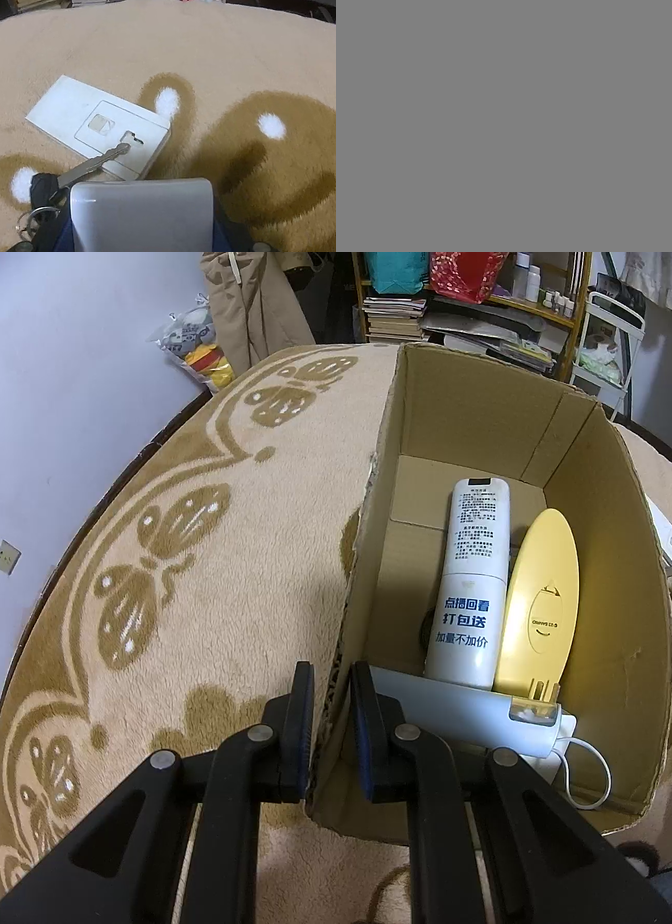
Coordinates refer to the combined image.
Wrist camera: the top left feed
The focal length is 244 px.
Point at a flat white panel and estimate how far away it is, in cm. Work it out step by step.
Location: (79, 109)
Edges: (80, 155), (115, 95)
Apparent size = √((115 − 80)² + (155 − 95)²) = 69 px
Physical size ≈ 4.8 cm
Depth = focal length × physical size ÷ apparent size = 244 × 4.8 ÷ 69 = 17.0 cm
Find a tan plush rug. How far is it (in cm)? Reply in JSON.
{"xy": [281, 65], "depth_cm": 18.5}
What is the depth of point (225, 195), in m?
0.135
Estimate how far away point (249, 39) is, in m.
0.211
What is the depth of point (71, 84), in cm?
18.2
